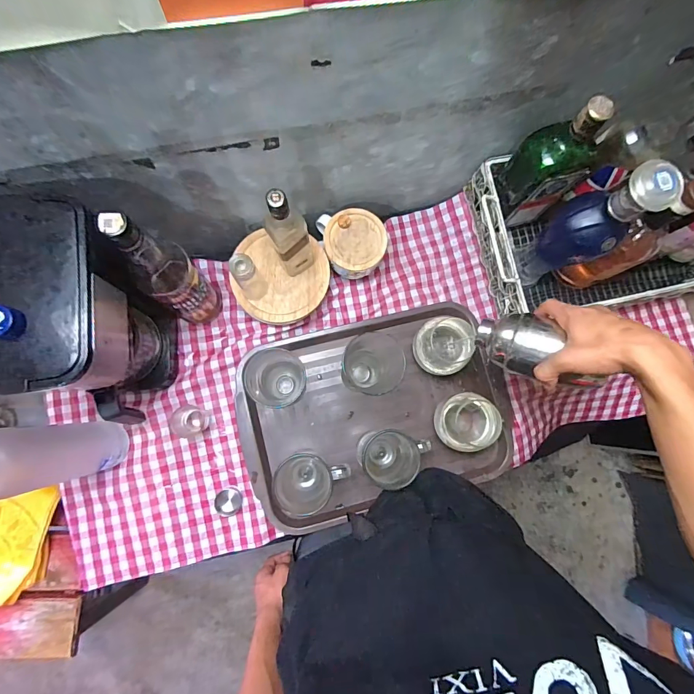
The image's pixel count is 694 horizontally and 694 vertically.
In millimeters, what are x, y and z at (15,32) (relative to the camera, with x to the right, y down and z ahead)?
(-236, -224, 282)

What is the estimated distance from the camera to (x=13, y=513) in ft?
2.436

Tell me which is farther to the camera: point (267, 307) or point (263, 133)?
point (267, 307)

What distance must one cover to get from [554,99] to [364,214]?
11.18 inches

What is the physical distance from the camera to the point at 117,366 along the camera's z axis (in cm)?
44.2

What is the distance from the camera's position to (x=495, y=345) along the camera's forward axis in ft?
1.503

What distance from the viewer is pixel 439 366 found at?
24.12 inches

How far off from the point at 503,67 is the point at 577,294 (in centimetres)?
37.6

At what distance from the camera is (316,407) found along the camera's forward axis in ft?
2.067

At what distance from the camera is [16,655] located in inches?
30.56

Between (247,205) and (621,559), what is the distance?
1573 millimetres

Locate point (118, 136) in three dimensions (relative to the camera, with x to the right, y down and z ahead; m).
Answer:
(-0.234, -0.215, 0.402)

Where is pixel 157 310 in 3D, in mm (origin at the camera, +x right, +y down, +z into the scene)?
(-289, -55, 590)

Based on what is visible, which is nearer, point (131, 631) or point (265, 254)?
point (265, 254)

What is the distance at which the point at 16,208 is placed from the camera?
1.249 ft

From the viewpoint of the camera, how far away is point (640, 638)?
1.196 meters

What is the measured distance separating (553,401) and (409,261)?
34.8 cm

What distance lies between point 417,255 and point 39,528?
2.979 ft

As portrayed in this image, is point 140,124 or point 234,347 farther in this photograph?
point 234,347

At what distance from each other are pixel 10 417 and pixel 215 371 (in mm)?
1034

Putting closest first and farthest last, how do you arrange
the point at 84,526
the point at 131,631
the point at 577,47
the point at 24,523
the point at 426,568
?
the point at 426,568
the point at 577,47
the point at 84,526
the point at 24,523
the point at 131,631

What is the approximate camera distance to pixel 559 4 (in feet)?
1.213

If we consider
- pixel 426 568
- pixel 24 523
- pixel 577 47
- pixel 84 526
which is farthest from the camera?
pixel 24 523
